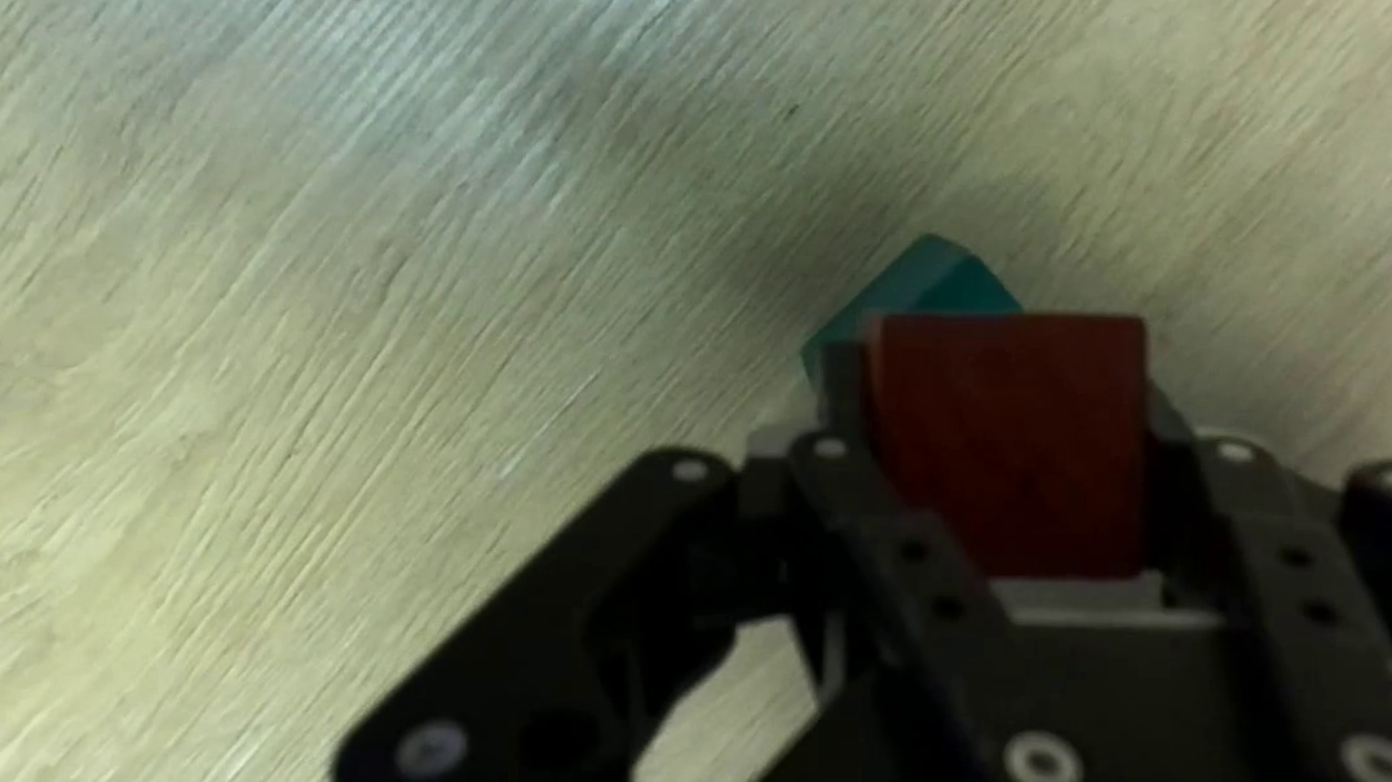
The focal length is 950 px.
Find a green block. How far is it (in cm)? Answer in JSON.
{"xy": [913, 283], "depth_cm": 24.0}
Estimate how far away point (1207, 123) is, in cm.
26.8
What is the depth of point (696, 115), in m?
0.26
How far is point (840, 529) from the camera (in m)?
0.10
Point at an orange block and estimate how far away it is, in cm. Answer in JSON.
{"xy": [1010, 446], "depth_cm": 13.9}
